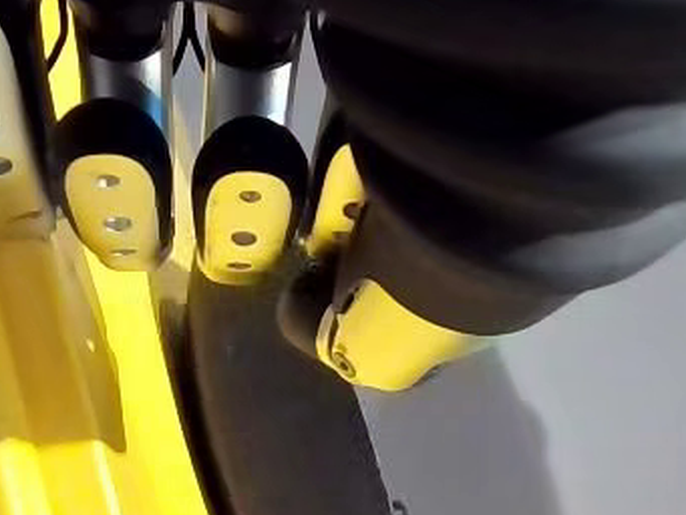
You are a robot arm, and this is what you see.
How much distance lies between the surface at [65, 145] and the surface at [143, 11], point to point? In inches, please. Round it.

Somewhere around 1in.

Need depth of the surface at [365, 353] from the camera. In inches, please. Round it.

The camera is 4in from the surface at [365, 353].

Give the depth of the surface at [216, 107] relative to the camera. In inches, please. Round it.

About 4in.

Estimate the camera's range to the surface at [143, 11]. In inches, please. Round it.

The camera is 3in from the surface at [143, 11].

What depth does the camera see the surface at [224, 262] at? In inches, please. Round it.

Somewhere near 4in.

